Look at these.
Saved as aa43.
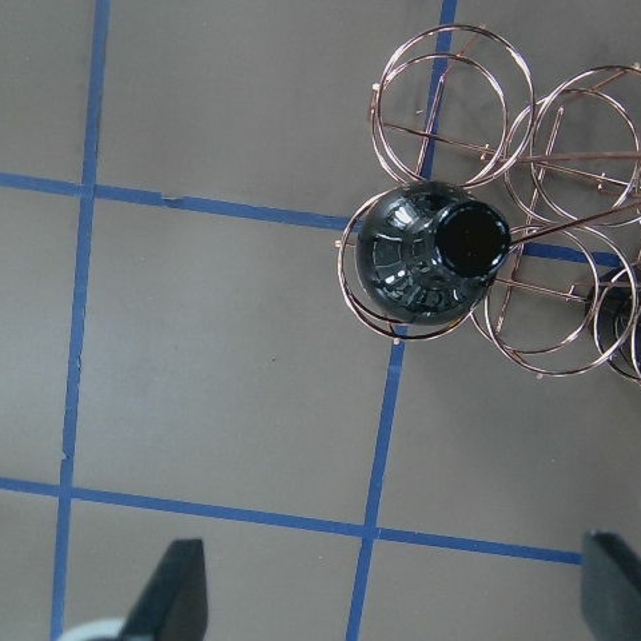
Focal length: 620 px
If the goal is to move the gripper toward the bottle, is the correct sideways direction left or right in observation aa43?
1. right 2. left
1
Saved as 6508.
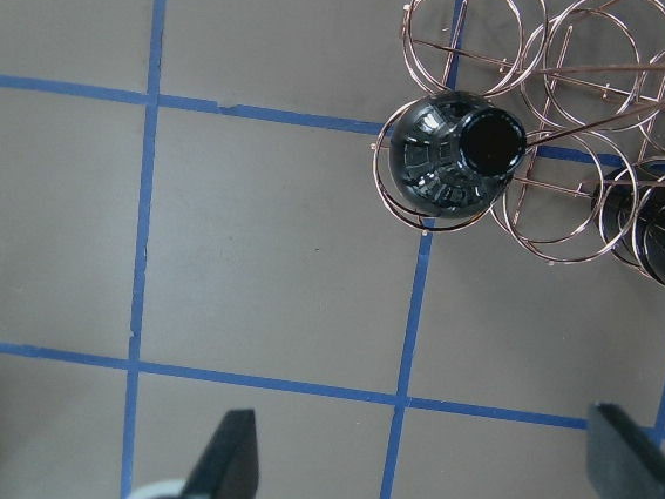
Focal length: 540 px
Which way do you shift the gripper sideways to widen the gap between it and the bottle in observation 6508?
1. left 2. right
1
